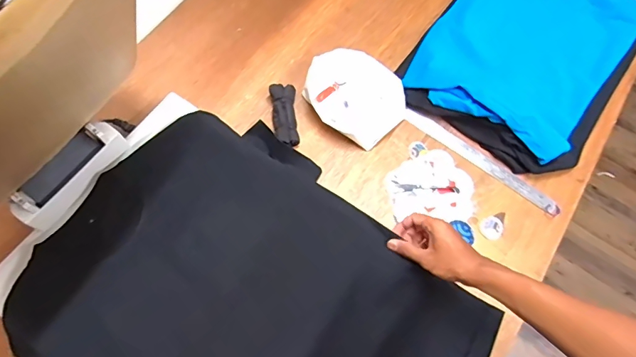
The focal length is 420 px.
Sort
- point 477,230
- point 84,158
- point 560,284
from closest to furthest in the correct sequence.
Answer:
point 84,158, point 477,230, point 560,284

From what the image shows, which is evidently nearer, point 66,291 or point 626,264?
point 66,291

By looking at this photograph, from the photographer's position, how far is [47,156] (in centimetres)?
62.0

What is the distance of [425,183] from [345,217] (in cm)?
20.6

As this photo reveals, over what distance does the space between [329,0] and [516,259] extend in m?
0.650

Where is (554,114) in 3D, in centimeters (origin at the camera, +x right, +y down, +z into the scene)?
(46.1, -12.4, 81.0)

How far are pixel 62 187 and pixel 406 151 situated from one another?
0.588 m

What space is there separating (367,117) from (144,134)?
1.344 ft

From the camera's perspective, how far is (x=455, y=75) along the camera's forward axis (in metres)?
0.778

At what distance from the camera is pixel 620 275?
5.041 ft

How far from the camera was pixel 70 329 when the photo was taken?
1.840 ft

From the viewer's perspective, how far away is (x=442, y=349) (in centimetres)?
60.8

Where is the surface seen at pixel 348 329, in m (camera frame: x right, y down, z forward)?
(0.046, 0.223, 0.611)

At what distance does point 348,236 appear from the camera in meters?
0.639

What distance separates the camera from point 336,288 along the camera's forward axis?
62.6 cm

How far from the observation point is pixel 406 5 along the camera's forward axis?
90.2 cm

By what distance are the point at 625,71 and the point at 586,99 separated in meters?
0.139

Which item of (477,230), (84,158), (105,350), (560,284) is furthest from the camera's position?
(560,284)

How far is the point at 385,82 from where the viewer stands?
2.664ft

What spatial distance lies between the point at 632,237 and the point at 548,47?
1116 mm

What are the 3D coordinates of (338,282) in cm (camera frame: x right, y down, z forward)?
(3.1, 15.7, 62.7)

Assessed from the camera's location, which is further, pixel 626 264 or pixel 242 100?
pixel 626 264

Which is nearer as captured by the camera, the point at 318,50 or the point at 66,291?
the point at 66,291
